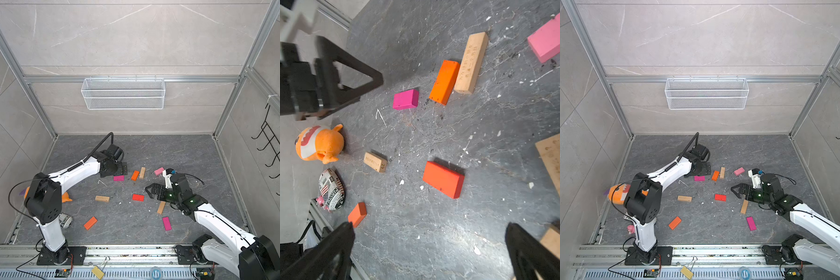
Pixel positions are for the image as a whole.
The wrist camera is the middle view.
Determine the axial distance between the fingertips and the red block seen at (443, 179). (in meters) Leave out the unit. 0.109
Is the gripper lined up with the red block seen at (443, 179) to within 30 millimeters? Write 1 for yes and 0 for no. 0
